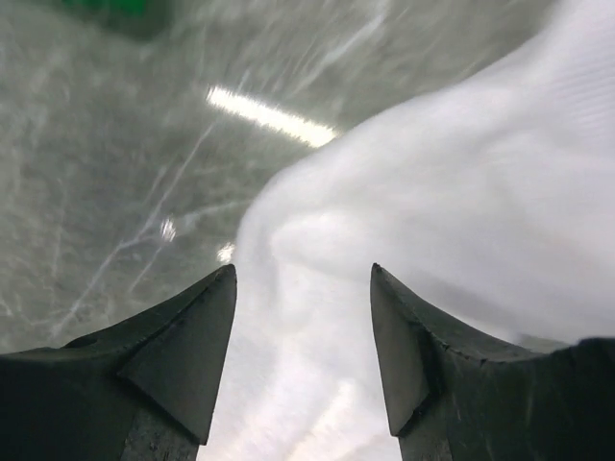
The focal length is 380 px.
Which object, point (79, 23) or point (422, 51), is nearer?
point (422, 51)

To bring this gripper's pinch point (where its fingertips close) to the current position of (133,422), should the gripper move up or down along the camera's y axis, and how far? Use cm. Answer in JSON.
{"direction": "down", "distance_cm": 1.6}

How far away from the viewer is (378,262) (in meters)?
0.257

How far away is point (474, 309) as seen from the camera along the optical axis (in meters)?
0.253

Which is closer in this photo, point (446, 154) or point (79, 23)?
point (446, 154)

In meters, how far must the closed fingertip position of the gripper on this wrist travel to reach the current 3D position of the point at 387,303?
0.046

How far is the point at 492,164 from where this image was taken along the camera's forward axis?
0.211 m

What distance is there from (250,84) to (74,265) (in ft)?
0.687

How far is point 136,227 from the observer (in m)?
0.300

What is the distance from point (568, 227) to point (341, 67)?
17.4 centimetres

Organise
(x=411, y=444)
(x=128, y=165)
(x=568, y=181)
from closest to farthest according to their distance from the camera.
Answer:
1. (x=411, y=444)
2. (x=568, y=181)
3. (x=128, y=165)

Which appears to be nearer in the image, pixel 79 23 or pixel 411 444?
pixel 411 444

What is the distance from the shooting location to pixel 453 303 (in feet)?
0.837

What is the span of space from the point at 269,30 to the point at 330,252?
0.163 meters

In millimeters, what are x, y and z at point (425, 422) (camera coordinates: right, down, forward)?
(22, 39, 76)

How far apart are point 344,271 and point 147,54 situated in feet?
0.720

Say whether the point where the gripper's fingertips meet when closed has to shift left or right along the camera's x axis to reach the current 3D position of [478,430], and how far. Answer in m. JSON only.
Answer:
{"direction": "right", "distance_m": 0.030}

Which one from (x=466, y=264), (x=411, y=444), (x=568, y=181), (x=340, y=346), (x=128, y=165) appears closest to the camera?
(x=411, y=444)

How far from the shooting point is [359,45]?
0.844 feet

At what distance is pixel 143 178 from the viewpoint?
0.966 feet

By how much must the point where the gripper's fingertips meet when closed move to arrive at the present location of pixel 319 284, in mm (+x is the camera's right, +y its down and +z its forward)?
(9, 22, 126)

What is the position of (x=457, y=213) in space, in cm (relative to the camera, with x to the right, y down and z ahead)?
(8.7, -0.9, 22.9)

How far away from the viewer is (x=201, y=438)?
10.5 centimetres

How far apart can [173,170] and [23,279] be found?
172 mm

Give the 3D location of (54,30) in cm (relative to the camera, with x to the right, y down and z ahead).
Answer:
(-20.4, -15.6, 29.3)

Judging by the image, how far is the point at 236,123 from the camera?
27.7 cm

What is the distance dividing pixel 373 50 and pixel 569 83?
12.2cm
